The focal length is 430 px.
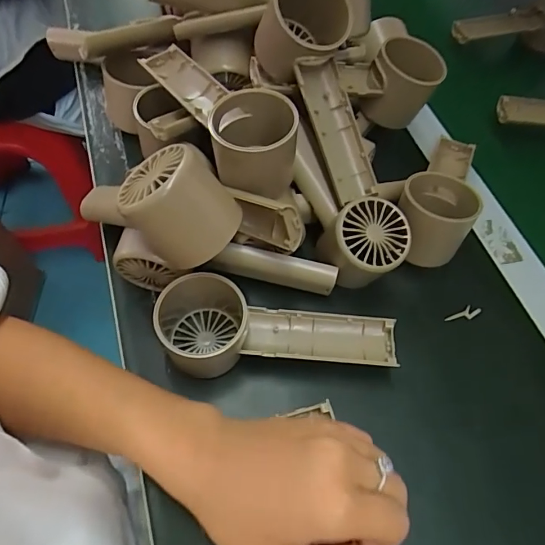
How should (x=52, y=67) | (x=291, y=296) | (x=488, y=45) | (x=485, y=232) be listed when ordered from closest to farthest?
(x=291, y=296) → (x=485, y=232) → (x=488, y=45) → (x=52, y=67)

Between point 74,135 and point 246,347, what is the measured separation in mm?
781

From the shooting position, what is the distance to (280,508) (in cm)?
19.1

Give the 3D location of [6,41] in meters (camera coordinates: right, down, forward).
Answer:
(-0.433, -0.376, 0.700)

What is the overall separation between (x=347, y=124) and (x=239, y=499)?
0.257 metres

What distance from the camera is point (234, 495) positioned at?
0.657 feet

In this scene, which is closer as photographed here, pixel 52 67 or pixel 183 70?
pixel 183 70

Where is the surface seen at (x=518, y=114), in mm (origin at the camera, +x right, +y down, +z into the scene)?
(244, -156, 426)

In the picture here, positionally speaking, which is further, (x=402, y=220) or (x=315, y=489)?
(x=402, y=220)

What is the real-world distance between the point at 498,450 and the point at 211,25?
383mm

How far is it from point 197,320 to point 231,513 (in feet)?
0.483

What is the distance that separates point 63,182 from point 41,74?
26.8 cm

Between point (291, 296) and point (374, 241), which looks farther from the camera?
point (291, 296)

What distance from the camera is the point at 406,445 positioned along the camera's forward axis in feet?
0.956

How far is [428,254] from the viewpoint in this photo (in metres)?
0.340

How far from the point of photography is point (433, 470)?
28.5cm

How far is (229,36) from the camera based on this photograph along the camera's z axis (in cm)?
36.0

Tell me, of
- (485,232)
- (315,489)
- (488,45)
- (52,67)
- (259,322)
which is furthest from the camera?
(52,67)

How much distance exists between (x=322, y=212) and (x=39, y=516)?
0.814 feet

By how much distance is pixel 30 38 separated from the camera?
2.297 feet

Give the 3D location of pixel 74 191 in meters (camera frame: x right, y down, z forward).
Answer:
(-0.457, -0.187, 0.994)

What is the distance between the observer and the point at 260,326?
0.973ft

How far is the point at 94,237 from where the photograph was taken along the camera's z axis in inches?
44.13
